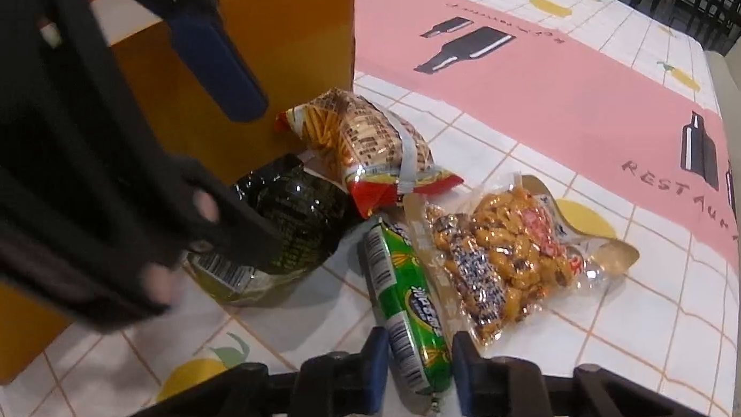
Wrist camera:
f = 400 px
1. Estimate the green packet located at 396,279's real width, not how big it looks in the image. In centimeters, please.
2.1 cm
